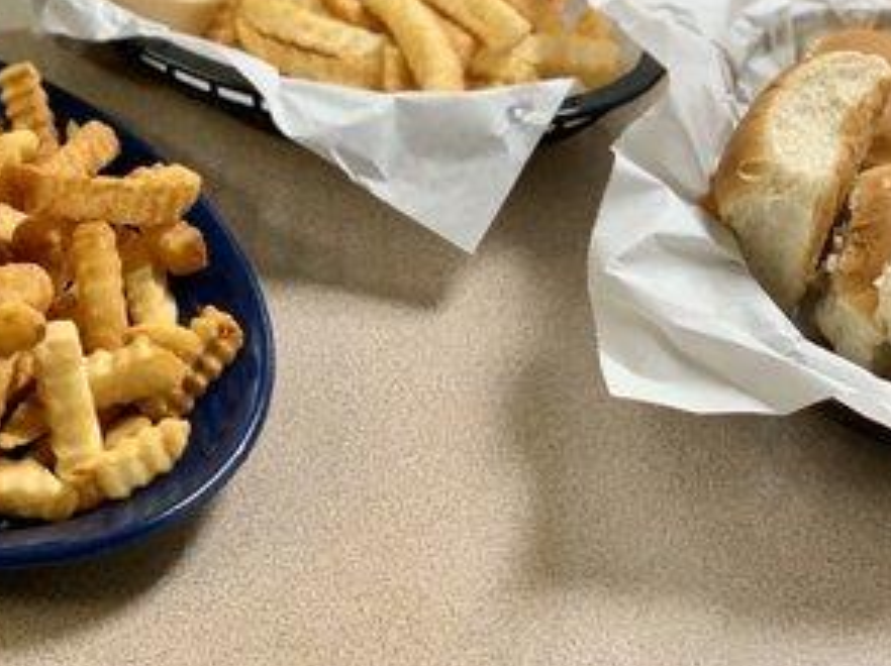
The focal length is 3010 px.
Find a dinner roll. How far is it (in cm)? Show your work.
Position in the image: (798, 164)
Edges: (753, 273), (847, 52)
Size in the image = √((847 - 753)² + (273 - 52)²) = 240 px
True size ≈ 8.3 cm
Distance = focal length × true size / size in the image = 3010 × 8.3 / 240 = 104.1 cm
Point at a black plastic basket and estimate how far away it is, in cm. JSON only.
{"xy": [234, 86], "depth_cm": 109.8}
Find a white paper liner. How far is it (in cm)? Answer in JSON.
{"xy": [331, 122], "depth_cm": 108.9}
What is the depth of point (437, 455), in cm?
100.4
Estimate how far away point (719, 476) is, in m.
1.016
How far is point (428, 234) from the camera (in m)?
1.102
